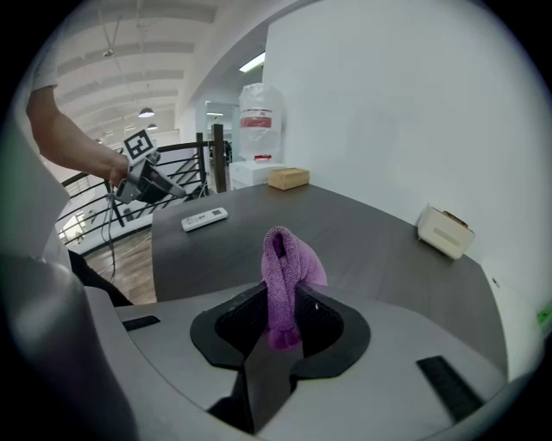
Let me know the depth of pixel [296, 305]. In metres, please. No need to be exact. 0.09
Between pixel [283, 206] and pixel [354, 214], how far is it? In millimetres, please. 286
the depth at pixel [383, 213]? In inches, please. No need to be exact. 21
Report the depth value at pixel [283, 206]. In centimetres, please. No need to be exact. 49
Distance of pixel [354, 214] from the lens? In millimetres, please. 484
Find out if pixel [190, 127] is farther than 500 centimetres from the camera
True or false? False.
